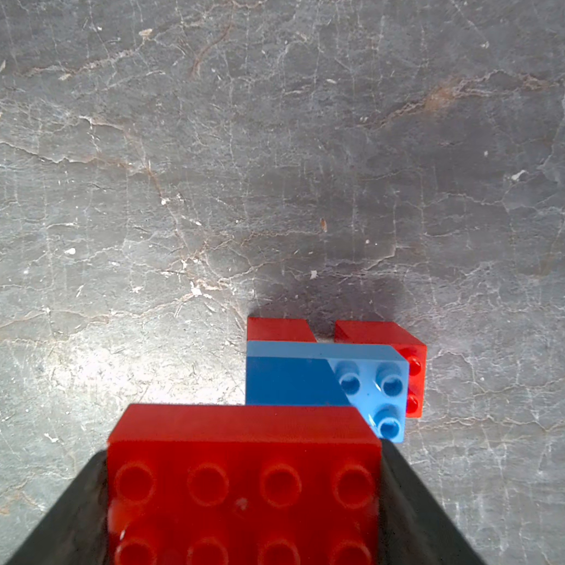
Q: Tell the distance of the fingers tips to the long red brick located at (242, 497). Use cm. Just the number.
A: 0.8
